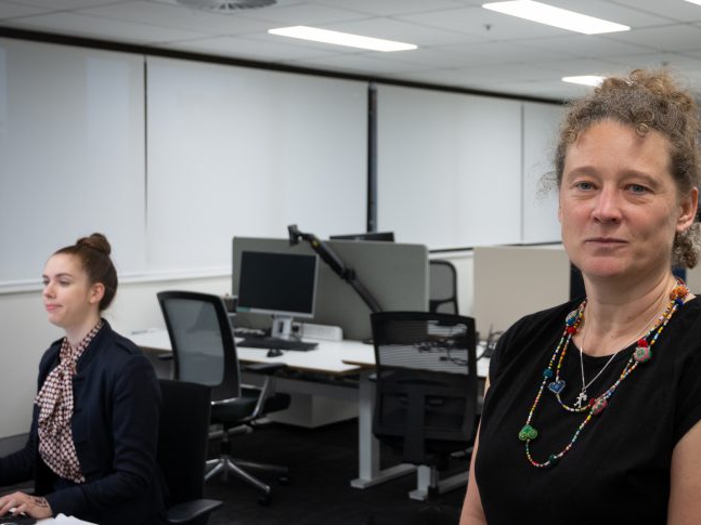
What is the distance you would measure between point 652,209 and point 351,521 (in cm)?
361

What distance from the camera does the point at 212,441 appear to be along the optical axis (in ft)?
20.2

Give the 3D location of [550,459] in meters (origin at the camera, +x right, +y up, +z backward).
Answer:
(0.24, -0.24, -1.22)

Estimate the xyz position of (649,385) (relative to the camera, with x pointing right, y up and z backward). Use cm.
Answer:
(34, -14, -117)

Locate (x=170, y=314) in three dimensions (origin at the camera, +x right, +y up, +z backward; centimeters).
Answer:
(-89, -26, -504)

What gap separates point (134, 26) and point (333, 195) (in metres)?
2.66

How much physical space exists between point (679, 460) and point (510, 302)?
162 inches

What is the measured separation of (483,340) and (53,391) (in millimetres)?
3169

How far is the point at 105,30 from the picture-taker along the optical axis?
5.85 m

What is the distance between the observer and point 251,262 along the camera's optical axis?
18.4ft

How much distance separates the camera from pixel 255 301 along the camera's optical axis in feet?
18.5

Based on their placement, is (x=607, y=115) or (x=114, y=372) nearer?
(x=607, y=115)

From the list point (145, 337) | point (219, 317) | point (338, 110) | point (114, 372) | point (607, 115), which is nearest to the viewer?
point (607, 115)

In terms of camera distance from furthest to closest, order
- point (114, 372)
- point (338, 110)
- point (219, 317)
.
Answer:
point (338, 110) > point (219, 317) > point (114, 372)

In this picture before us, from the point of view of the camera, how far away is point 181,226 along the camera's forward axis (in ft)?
22.1

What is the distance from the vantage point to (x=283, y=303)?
218 inches

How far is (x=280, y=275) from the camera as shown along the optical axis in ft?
18.2

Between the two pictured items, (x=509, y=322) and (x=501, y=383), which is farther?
(x=509, y=322)

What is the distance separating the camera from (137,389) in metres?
2.39

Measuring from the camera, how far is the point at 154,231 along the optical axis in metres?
6.59

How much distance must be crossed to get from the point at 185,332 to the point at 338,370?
843mm

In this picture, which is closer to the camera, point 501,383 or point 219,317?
point 501,383

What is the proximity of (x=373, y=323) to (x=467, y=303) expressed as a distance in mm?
5056
